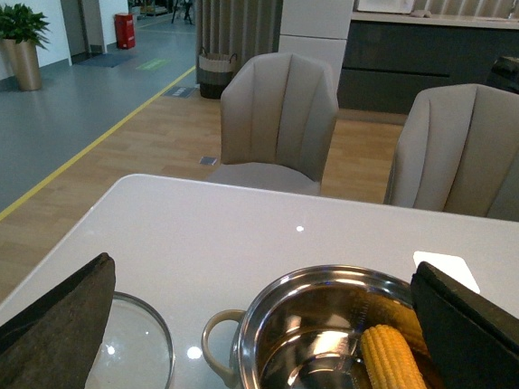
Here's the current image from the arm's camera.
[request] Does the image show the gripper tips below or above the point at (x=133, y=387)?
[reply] above
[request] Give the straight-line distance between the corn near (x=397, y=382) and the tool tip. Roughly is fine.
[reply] ~34 cm
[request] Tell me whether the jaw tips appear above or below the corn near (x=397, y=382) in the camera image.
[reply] above
